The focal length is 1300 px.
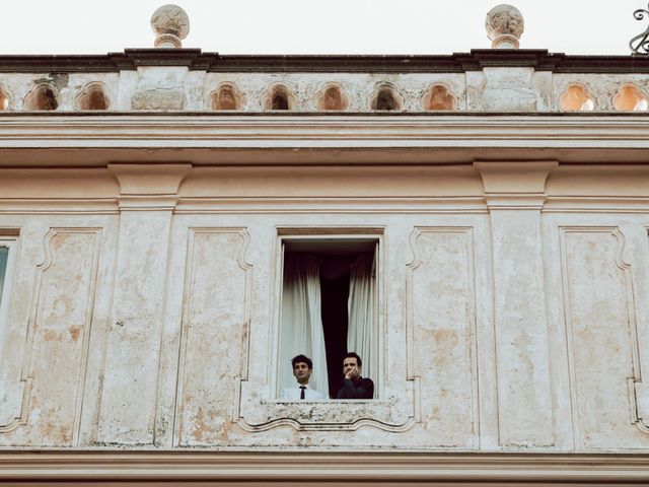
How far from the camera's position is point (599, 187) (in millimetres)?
13734

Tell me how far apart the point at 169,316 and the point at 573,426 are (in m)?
4.15

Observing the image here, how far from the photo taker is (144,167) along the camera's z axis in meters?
13.8

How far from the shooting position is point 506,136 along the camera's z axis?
13.6 meters

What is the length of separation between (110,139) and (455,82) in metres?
3.83

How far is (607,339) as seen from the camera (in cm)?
1291

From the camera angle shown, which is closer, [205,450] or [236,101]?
[205,450]

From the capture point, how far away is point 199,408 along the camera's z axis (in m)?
12.7

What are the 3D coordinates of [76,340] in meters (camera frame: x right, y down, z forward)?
(-2.51, 0.98, 13.10)

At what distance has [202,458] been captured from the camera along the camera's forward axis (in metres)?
12.0

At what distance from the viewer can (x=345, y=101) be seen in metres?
14.2

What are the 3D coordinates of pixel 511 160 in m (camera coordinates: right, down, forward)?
(1.97, -0.87, 13.67)

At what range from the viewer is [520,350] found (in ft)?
42.0

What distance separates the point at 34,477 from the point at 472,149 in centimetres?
549

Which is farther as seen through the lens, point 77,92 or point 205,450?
point 77,92

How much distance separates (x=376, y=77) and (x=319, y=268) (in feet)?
7.24

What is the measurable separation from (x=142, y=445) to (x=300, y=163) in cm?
346

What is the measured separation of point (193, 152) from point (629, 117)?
15.1 ft

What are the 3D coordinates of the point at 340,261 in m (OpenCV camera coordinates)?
(0.17, 0.19, 14.11)

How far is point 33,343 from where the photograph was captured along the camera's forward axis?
43.0 ft
